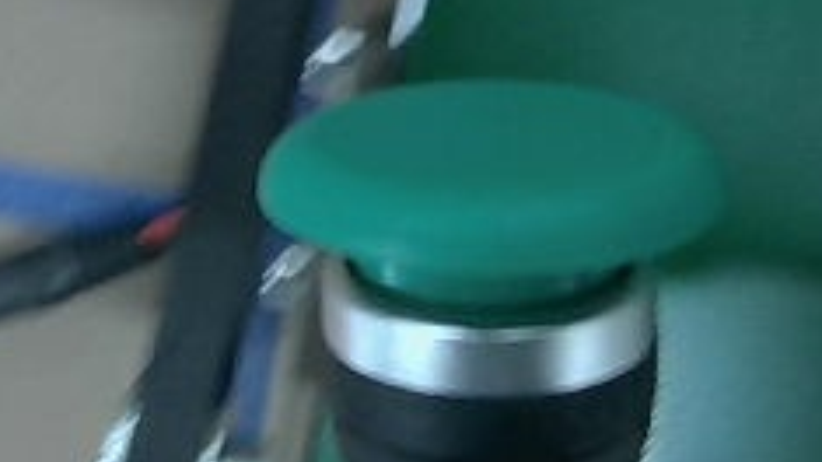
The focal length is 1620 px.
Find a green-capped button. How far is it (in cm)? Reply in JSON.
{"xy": [470, 197], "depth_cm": 14.0}
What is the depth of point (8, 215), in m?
0.28
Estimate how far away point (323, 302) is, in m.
0.15
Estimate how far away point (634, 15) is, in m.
0.20
